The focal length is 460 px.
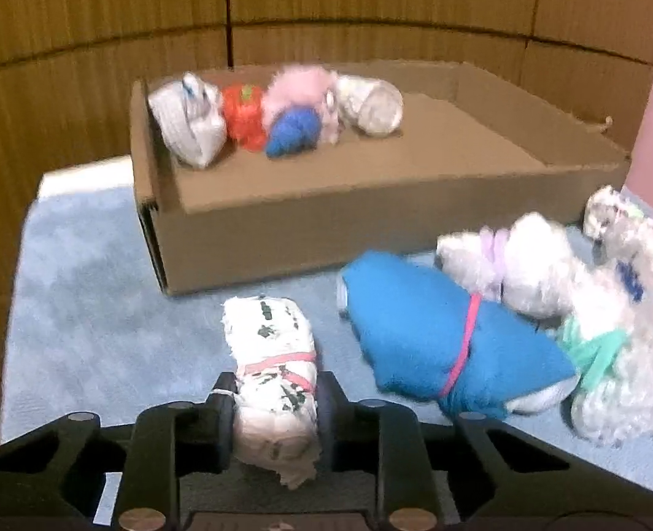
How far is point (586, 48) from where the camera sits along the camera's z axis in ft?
1.575

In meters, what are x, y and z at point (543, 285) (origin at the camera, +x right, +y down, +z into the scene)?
(0.098, 0.008, 0.192)

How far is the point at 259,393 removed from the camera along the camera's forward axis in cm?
13.3

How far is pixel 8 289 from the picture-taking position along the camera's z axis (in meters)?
0.395

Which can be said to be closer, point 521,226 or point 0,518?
point 0,518

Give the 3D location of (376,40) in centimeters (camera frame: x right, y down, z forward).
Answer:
(5.0, -20.7, 39.1)

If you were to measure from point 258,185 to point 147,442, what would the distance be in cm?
22.5

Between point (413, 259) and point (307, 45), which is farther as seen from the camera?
point (307, 45)

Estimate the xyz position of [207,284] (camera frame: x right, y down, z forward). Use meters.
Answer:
(-0.055, 0.009, 0.211)

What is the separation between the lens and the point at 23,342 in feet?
0.606

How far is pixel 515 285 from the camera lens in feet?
0.659

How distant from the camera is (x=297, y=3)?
1.129ft

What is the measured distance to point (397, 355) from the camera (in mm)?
164

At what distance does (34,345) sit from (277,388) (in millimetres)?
131

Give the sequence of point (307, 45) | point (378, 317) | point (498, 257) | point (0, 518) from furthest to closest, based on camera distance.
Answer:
point (307, 45) > point (498, 257) > point (378, 317) > point (0, 518)

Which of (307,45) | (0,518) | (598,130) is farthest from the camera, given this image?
(598,130)

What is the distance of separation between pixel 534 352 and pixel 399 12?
0.342 m

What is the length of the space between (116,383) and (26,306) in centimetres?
7.7

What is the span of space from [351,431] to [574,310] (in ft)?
0.433

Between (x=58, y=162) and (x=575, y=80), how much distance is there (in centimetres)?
59.7

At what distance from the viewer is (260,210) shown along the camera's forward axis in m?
0.195

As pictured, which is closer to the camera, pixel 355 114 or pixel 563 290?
pixel 563 290

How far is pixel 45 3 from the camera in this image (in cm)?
26.1
